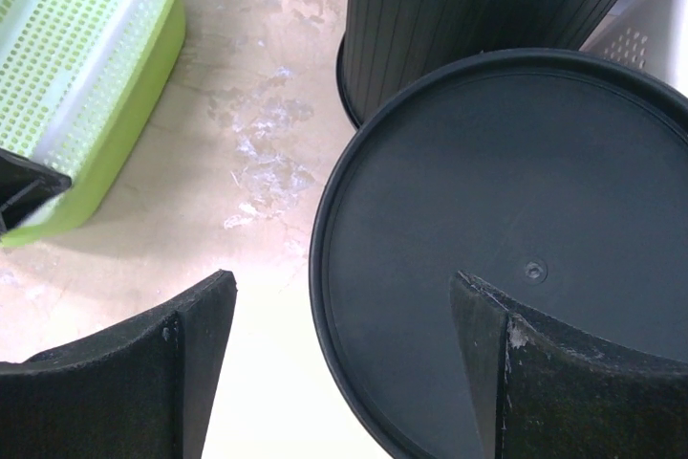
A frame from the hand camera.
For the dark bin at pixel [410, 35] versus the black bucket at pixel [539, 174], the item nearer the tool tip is the black bucket.
